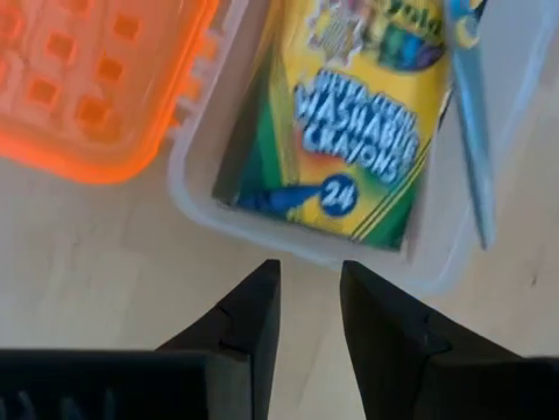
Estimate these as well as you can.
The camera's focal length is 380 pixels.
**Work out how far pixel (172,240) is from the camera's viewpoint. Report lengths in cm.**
15.6

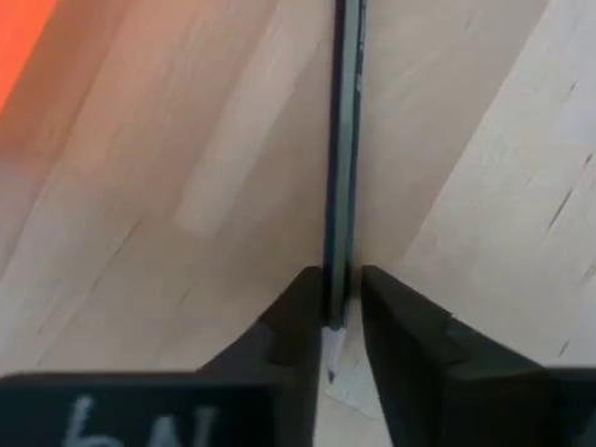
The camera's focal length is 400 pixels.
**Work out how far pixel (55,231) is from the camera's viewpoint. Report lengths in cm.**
10.1

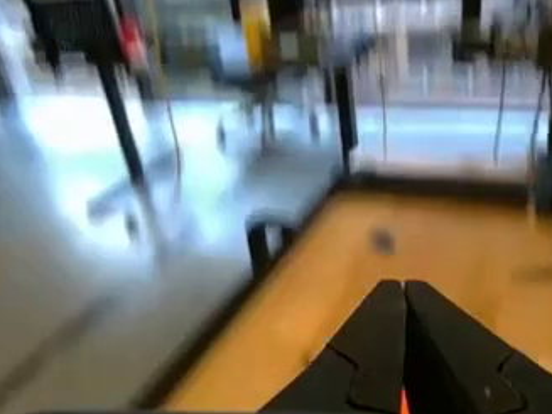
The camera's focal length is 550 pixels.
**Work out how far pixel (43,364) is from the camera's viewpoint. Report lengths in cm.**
200.2

